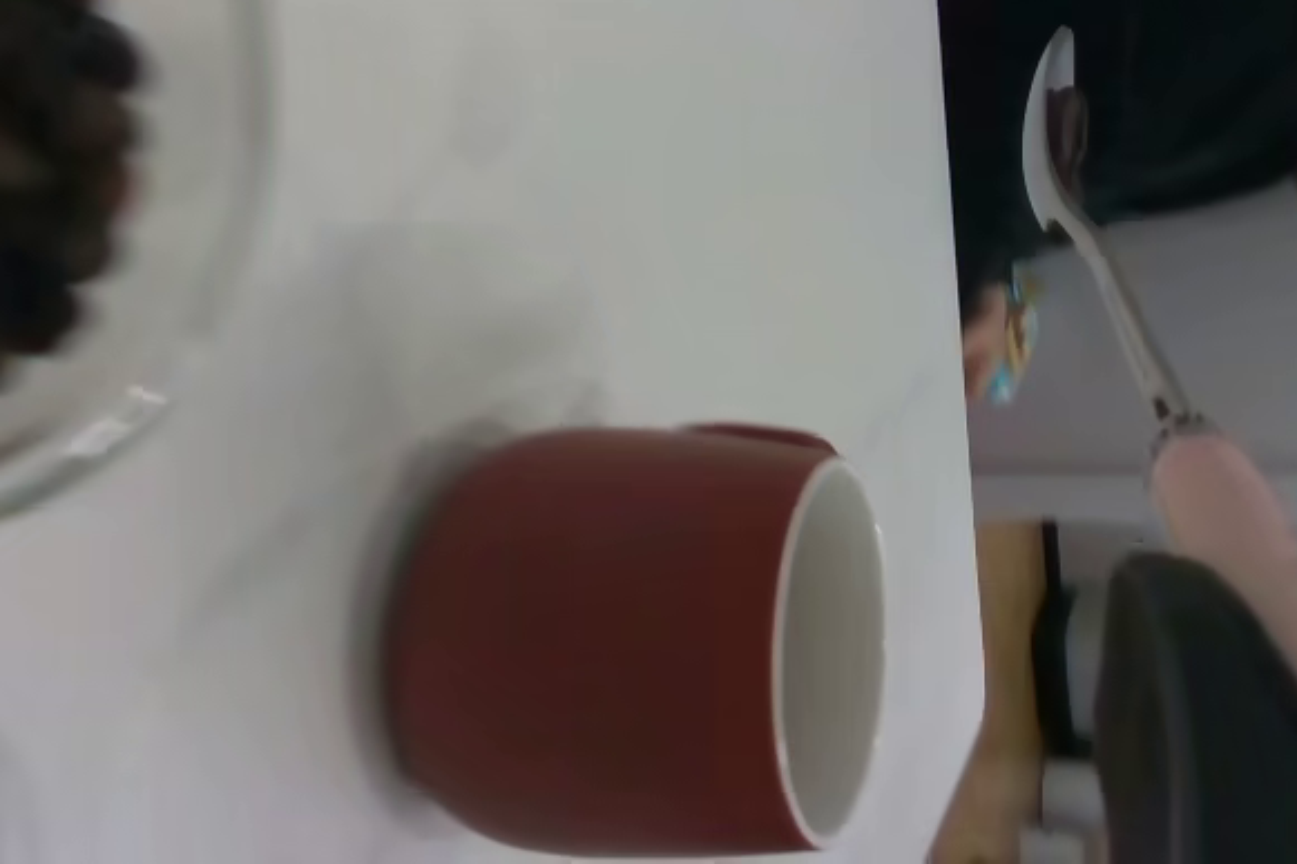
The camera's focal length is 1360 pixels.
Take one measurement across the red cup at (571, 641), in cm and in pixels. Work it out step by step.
Actual size ≈ 11.8 cm
Opposite edges: (382, 641), (882, 641)
Size in the image = 882 - 382 = 500 px
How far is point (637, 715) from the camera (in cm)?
25.9
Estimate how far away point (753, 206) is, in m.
0.50
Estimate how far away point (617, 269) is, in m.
0.39
